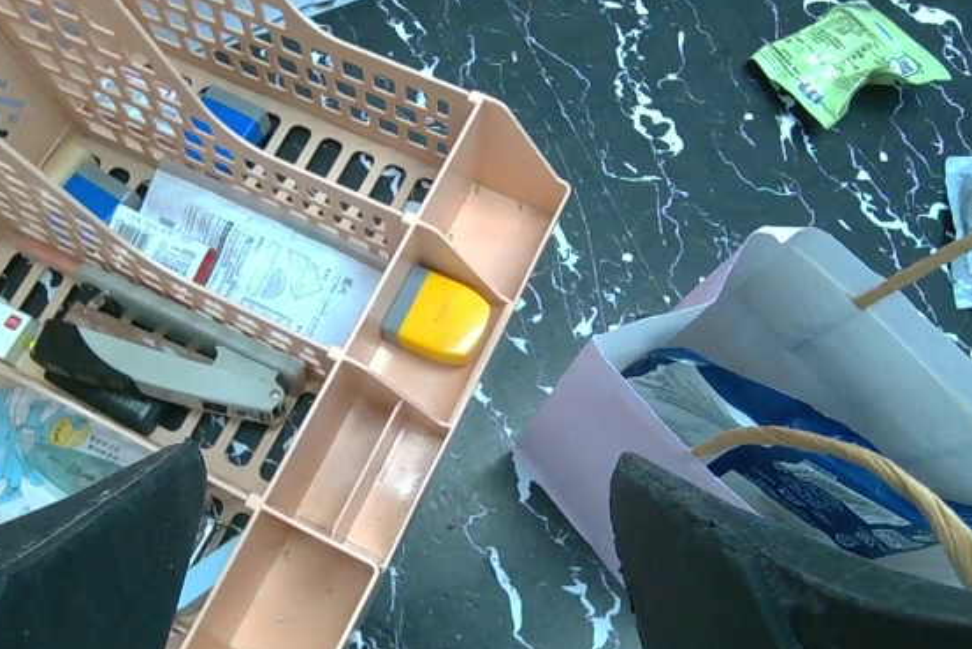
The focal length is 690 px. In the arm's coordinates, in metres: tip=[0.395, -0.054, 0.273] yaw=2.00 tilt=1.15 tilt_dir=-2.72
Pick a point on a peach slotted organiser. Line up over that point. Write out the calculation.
Peach slotted organiser: at (14, 67)
Going straight down, the gripper lands at: (408, 529)
Error right in the image: about -0.227 m
Error up in the image: about 0.256 m
Image right, in the arm's axes = (cos(yaw), sin(yaw)) = (cos(2.00), sin(2.00)) = (-0.416, 0.909)
Image up, in the arm's axes = (-sin(yaw), cos(yaw)) = (-0.909, -0.416)
Move = error right * image right + error up * image up = -0.227 * (-0.416, 0.909) + 0.256 * (-0.909, -0.416) = (-0.138, -0.313) m
Goal = tip + move = (0.395, -0.054) + (-0.138, -0.313) = (0.257, -0.367) m
Distance to move = sqrt((-0.138)^2 + (-0.313)^2) = 0.342 m
Lined up to begin with (within 0.02 m)? 0.342 >= 0.02, so no
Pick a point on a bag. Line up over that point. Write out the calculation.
Bag: at (793, 313)
Going straight down, the gripper lands at: (408, 529)
Error right in the image: about 0.142 m
Error up in the image: about 0.069 m
Image right, in the arm's axes = (cos(yaw), sin(yaw)) = (cos(2.00), sin(2.00)) = (-0.416, 0.909)
Image up, in the arm's axes = (-sin(yaw), cos(yaw)) = (-0.909, -0.416)
Move = error right * image right + error up * image up = 0.142 * (-0.416, 0.909) + 0.069 * (-0.909, -0.416) = (-0.122, 0.100) m
Goal = tip + move = (0.395, -0.054) + (-0.122, 0.100) = (0.273, 0.046) m
Distance to move = sqrt((-0.122)^2 + 0.100^2) = 0.158 m
Lined up to begin with (within 0.02 m)? 0.158 >= 0.02, so no
